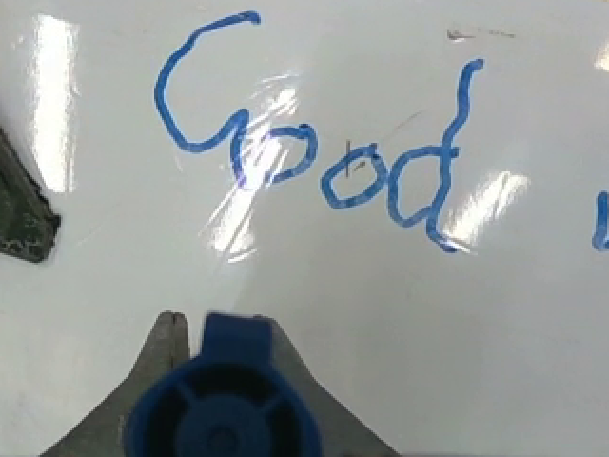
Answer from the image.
What's the depth to the surface at 594,227?
Estimated at 192 mm.

depth from camera for the surface at 219,48
The camera is 188 mm from the surface at 219,48.

what depth is the surface at 573,288 at
The surface at 573,288 sits about 195 mm away.

Estimate the camera's range to the surface at 585,219.
Its depth is about 191 mm.

